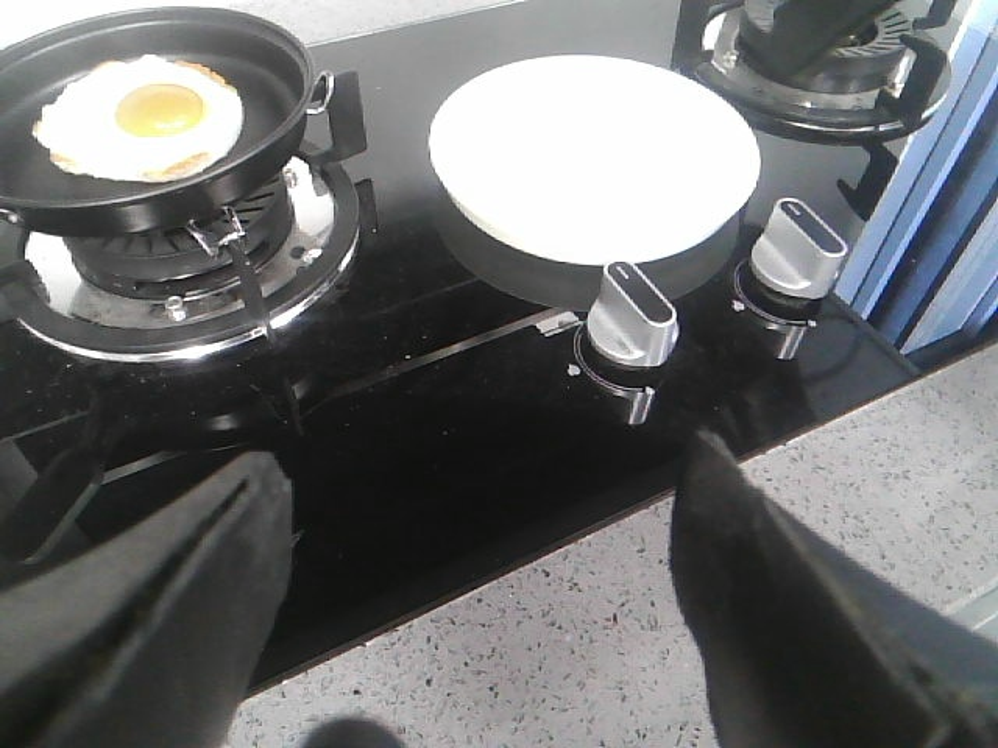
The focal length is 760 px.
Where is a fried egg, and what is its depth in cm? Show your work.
Location: (150, 117)
Edge pixels: (39, 118), (242, 118)
Span in pixels = 242 - 39 = 203 px
Physical span ≈ 9.1 cm
Depth = focal length · physical span / span in pixels = 760 · 9.1 / 203 = 34.1 cm
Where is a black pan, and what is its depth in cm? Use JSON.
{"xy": [268, 66], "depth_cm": 37.8}
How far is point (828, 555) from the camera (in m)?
0.082
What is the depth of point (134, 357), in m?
0.340
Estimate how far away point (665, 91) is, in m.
0.475
